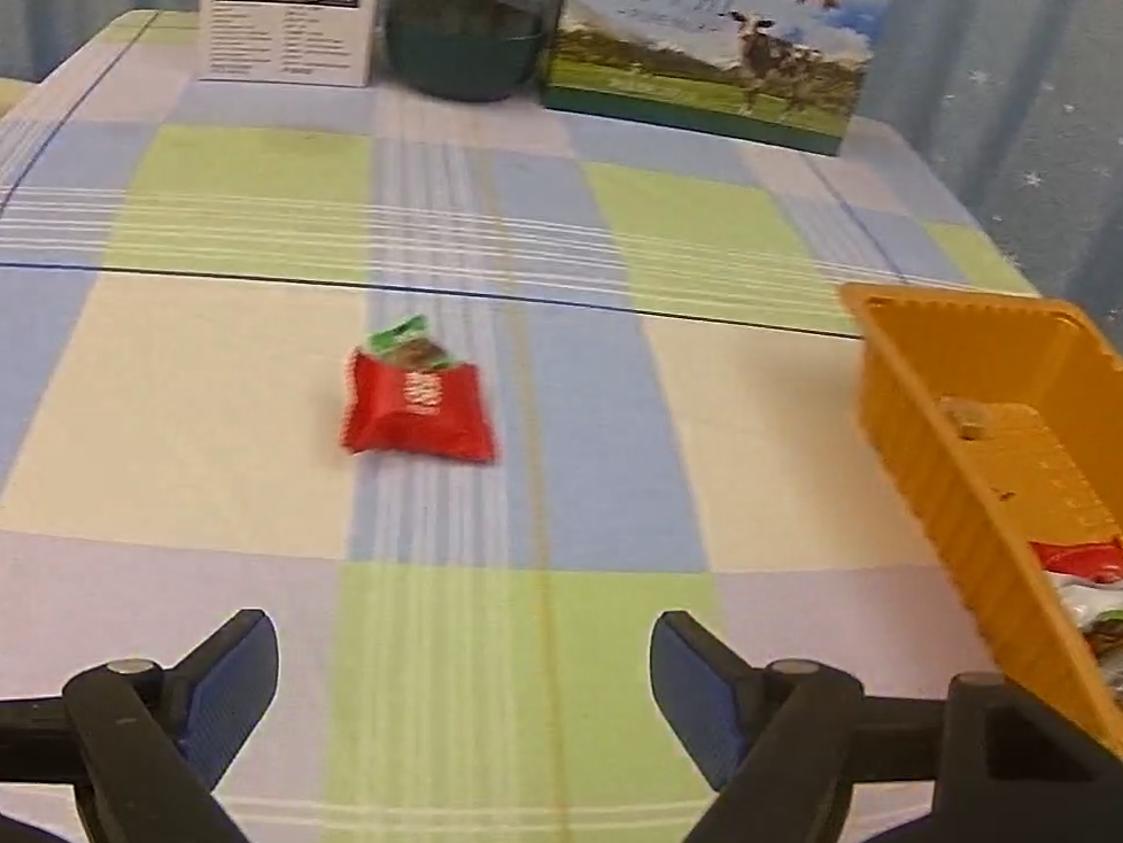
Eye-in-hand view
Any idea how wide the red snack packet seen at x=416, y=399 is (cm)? About 6 centimeters
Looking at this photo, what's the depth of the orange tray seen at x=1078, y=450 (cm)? About 43 centimeters
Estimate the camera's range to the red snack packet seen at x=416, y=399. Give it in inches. About 14 inches
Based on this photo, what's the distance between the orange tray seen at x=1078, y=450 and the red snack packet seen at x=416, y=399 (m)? About 0.41 meters
